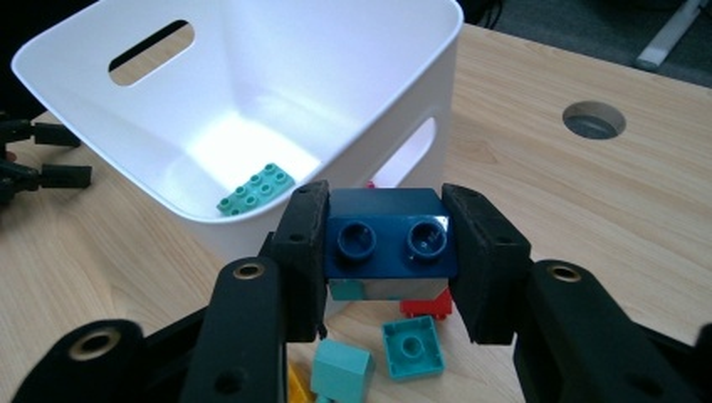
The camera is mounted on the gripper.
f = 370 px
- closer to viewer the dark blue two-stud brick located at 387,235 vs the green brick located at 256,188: the dark blue two-stud brick
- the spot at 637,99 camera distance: 32.5 cm
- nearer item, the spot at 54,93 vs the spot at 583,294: the spot at 583,294
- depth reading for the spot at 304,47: 31.6 cm
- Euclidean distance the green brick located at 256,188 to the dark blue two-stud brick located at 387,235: 24.7 cm
